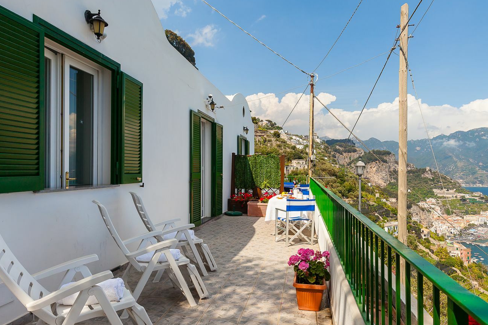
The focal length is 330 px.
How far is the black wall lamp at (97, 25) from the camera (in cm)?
348.0
